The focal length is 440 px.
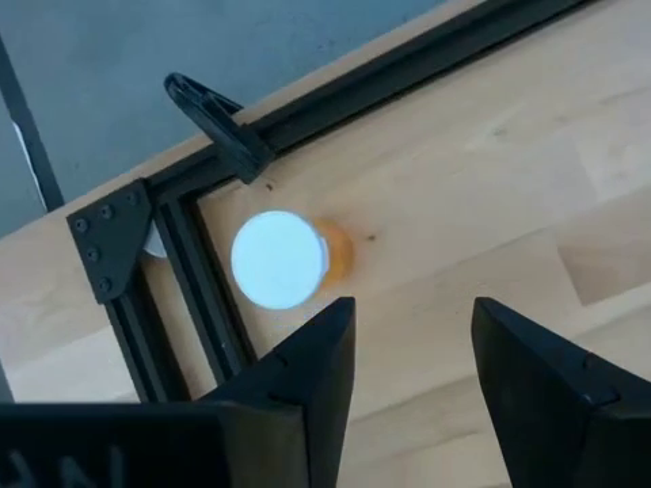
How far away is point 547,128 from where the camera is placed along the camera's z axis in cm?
22.6

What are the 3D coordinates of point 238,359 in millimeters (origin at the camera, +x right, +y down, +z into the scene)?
(-51, 68, 264)

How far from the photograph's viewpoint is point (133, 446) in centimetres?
3.7

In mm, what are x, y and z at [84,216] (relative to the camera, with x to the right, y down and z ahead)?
(-152, -18, 295)

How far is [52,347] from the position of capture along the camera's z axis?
0.331 metres

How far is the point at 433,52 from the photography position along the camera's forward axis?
0.763ft

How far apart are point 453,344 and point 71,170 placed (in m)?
1.430

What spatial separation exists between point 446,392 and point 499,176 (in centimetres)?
12.6

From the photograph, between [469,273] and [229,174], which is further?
[229,174]

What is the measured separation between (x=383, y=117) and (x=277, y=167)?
0.236 feet

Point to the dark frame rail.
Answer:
[193, 293]

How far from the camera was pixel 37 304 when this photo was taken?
1.100ft

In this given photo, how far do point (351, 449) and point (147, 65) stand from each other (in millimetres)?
1314

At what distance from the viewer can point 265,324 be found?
11.04 inches

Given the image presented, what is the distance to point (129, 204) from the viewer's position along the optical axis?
11.19 inches

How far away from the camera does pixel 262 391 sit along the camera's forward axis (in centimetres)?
6.4

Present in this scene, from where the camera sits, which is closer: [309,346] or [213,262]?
[309,346]

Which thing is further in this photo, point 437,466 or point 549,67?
point 437,466
